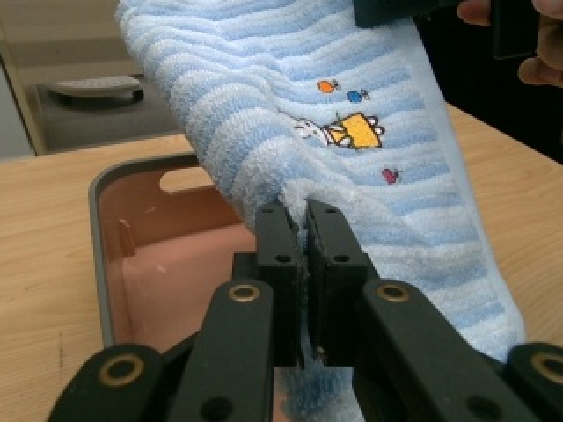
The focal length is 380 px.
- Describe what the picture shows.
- A black gripper pinches a blue and white striped towel with a small embroidered character, held up beside a pinkish bin with a grey rim on a wooden table.
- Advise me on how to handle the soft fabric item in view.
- Grip it firmly and lift gently.
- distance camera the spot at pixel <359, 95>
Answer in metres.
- 0.196 m
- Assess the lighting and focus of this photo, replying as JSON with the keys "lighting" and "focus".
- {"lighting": "adequate indoor light, with a dark area at the upper right", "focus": "slightly soft but clear enough to make out the main objects"}
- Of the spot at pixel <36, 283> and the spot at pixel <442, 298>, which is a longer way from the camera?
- The spot at pixel <36, 283>
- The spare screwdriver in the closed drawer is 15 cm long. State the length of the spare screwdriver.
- 15 cm
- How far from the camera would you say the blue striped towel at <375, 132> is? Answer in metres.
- 0.189 m
